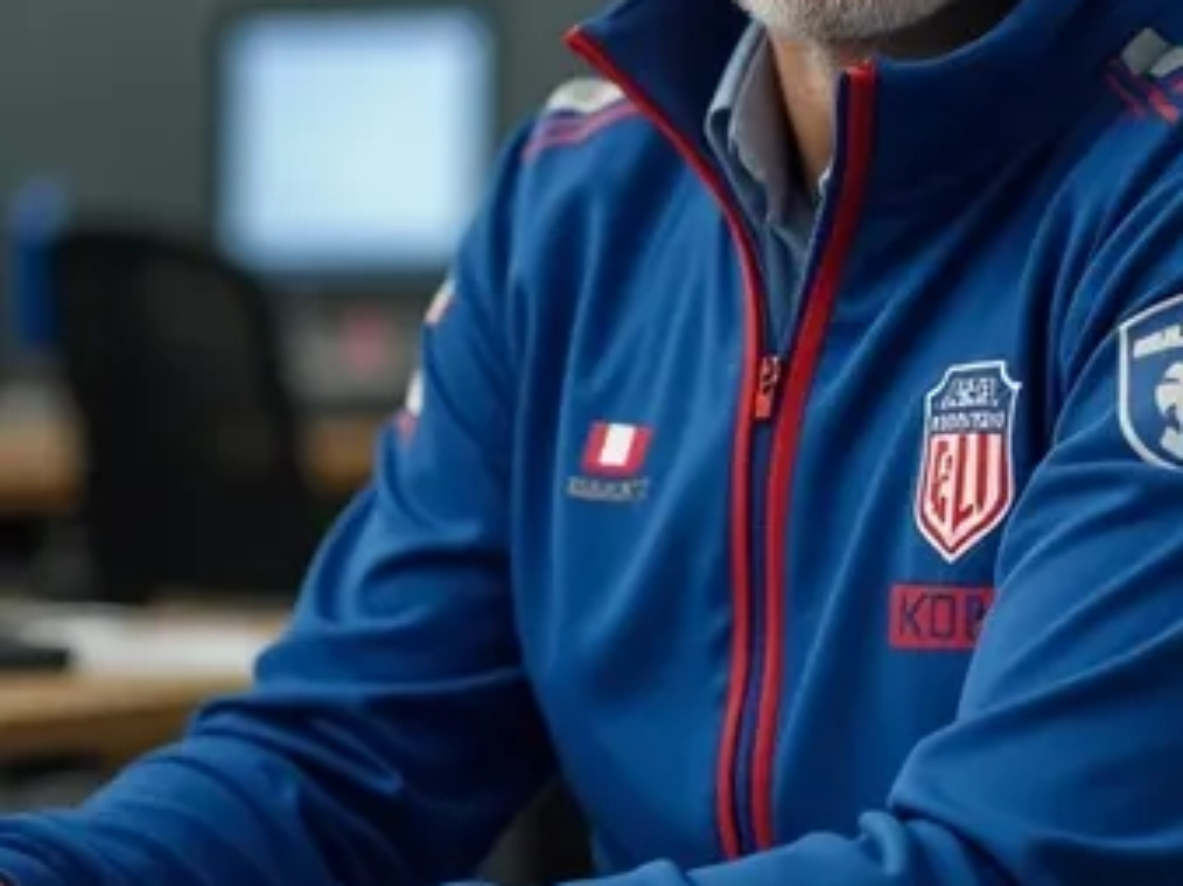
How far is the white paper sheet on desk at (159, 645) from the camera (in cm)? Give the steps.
Opposite edges: (0, 621), (283, 626)
Actual size ≈ 20.9 cm
Size in pixels = sqrt((283 - 0)^2 + (626 - 621)^2) = 283 px
Focal length ≈ 6280 px
Distance = focal length * actual size / size in pixels = 6280 * 20.9 / 283 = 463.8 cm
